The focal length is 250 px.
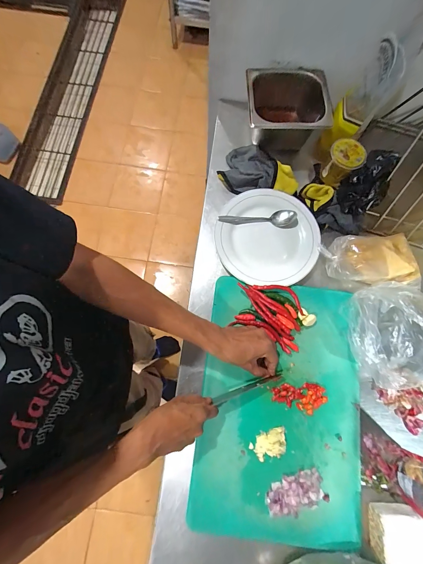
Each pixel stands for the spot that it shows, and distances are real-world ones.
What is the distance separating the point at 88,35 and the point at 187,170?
1.351 m

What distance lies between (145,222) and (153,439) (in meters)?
1.377

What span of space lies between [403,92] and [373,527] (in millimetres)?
854

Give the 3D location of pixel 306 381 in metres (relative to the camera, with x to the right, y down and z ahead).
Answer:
(0.181, 0.190, 0.484)

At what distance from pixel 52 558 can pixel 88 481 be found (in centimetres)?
133.1

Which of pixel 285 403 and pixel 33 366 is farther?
pixel 285 403

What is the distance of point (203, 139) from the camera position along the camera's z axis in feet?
4.867

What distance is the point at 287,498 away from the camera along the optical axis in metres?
0.429

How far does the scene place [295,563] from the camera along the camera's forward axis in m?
0.410

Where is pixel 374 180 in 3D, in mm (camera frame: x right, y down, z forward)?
(309, -193, 481)

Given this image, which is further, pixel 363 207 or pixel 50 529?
pixel 363 207

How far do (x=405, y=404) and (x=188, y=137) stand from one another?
1.605 m

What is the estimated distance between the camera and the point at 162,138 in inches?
61.88

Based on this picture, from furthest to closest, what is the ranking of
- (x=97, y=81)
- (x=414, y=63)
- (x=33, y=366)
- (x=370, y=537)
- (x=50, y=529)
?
(x=97, y=81) > (x=414, y=63) > (x=370, y=537) > (x=50, y=529) > (x=33, y=366)

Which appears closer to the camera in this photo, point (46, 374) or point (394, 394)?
point (46, 374)

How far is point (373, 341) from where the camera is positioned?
0.474 m

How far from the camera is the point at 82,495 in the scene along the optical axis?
30.2 centimetres

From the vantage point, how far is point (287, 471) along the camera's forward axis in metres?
0.445

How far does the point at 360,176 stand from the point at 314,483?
0.571 meters

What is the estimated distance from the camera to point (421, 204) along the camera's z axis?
530mm

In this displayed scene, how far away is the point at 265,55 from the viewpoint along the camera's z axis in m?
0.536

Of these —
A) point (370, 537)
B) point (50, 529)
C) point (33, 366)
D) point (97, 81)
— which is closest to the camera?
point (33, 366)

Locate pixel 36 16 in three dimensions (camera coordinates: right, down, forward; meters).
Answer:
(-1.238, -1.879, 1.802)
